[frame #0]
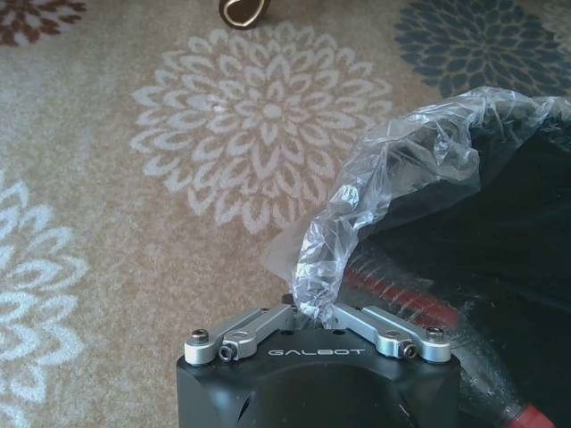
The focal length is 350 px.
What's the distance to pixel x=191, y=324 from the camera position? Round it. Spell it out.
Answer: seventeen inches
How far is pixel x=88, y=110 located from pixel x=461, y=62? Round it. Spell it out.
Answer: twenty-seven inches
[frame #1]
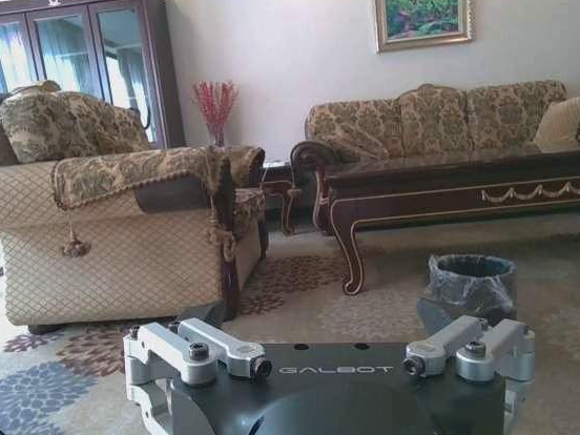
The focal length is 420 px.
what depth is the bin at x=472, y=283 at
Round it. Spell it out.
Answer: forty inches
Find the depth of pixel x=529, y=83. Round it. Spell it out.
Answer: one hundred twenty-four inches
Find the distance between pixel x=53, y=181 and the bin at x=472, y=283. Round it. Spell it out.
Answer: fifty-two inches
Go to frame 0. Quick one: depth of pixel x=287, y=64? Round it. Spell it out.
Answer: twenty-five inches
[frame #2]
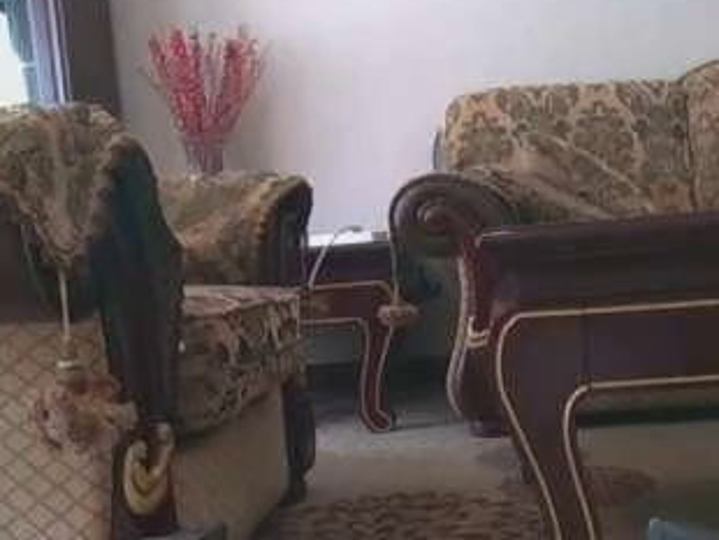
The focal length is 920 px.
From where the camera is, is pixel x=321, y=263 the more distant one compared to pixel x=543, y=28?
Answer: no
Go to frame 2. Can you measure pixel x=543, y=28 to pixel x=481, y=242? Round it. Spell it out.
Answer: eighty-eight inches
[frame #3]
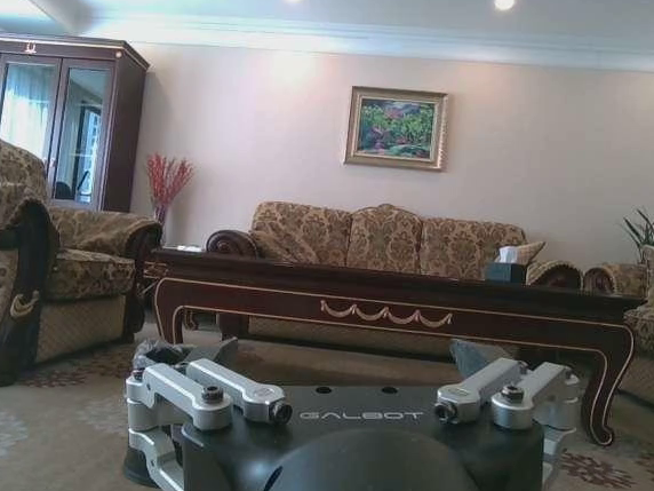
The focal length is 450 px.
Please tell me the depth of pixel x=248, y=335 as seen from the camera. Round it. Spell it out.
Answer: one hundred six inches
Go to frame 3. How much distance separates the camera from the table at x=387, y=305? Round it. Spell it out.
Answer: sixty-one inches
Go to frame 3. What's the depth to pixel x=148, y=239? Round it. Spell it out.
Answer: ninety-one inches
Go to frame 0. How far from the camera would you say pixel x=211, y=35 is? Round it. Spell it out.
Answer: twenty-five inches
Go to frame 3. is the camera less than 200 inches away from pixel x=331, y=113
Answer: yes
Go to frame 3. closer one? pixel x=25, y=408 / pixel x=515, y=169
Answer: pixel x=25, y=408
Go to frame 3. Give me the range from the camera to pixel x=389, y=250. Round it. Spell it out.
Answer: one hundred twenty-eight inches
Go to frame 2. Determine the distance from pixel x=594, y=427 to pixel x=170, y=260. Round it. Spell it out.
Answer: fifty-six inches
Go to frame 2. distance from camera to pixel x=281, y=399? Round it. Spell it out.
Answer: sixty-seven inches
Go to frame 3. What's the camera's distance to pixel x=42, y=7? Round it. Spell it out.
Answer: one hundred thirty-six inches
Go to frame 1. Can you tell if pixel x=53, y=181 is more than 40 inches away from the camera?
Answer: yes
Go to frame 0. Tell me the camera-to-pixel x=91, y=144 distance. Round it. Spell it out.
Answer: twenty-one inches
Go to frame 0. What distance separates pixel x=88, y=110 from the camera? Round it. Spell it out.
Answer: twenty-two inches
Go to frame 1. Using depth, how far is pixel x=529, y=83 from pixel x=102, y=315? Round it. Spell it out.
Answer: one hundred thirty-one inches
